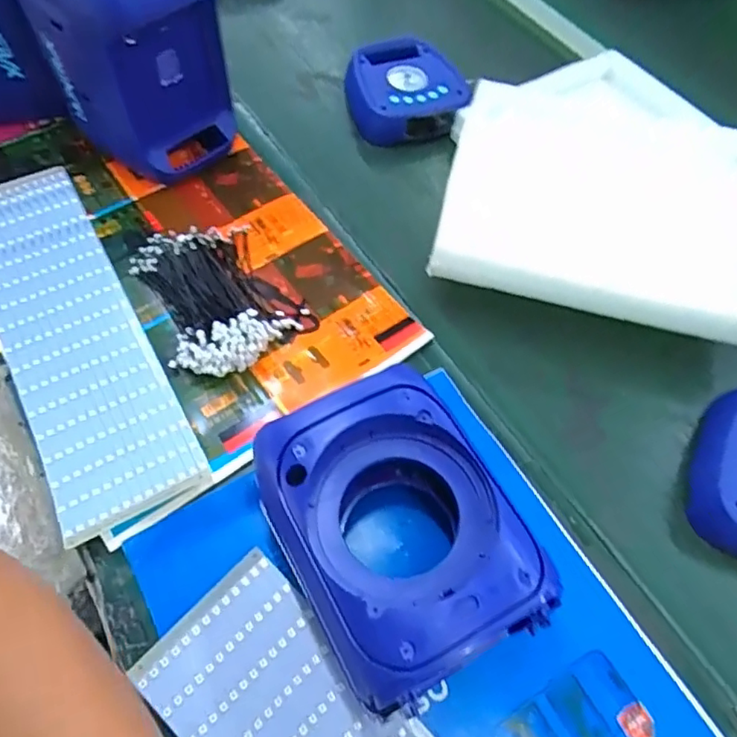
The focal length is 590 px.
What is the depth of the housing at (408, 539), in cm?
48.0
